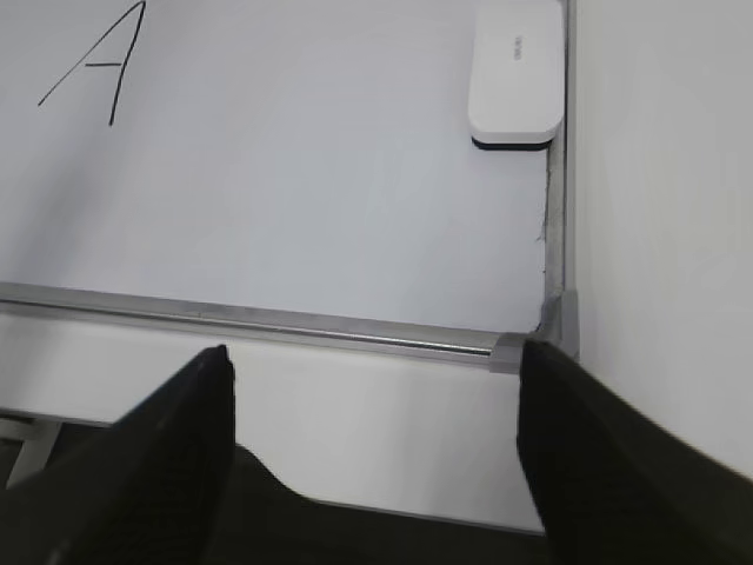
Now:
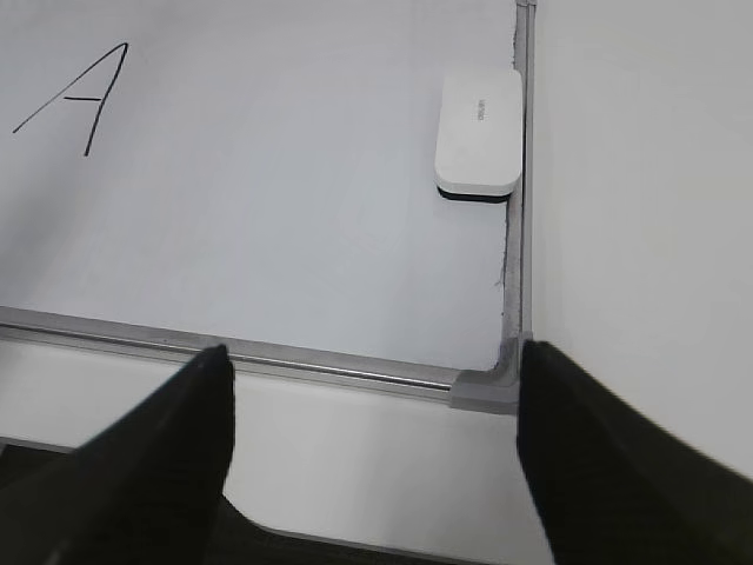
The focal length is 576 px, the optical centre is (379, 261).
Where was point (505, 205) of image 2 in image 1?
[545, 152]
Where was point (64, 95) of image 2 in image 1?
[85, 62]
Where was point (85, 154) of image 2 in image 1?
[109, 124]
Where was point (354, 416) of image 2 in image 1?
[392, 383]
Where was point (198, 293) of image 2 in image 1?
[229, 263]
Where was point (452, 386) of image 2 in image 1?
[492, 351]
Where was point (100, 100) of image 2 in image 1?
[121, 65]
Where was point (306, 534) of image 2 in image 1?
[348, 504]
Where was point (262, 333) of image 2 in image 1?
[295, 302]
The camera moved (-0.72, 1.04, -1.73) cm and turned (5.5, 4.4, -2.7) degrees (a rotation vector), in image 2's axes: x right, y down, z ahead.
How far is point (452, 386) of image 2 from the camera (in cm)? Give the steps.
In image 1: (492, 351)
Lens distortion: small
Without the rotation = (492, 351) rotated by (-5.5, -4.4, 2.7) degrees = (443, 412)
Disparity in y = 412 - 386 = 26 px
Pixels from centre = 412 - 261 = 151 px
Depth = (focal length * move down - pixels from centre * move ahead) / disparity = (576 * 1.04 - 151 * (-1.73)) / 26 = (599.04 - (-261.23)) / 26 = 860.27 / 26 = 33.1 cm
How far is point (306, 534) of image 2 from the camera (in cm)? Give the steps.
In image 1: (348, 504)
Lens distortion: small
Without the rotation = (348, 504) rotated by (-5.5, -4.4, 2.7) degrees = (287, 571)
Disparity in y = 571 - 534 = 37 px
Pixels from centre = 571 - 261 = 310 px
Depth = (focal length * move down - pixels from centre * move ahead) / disparity = (576 * 1.04 - 310 * (-1.73)) / 37 = (599.04 - (-536.3)) / 37 = 1135.34 / 37 = 30.7 cm
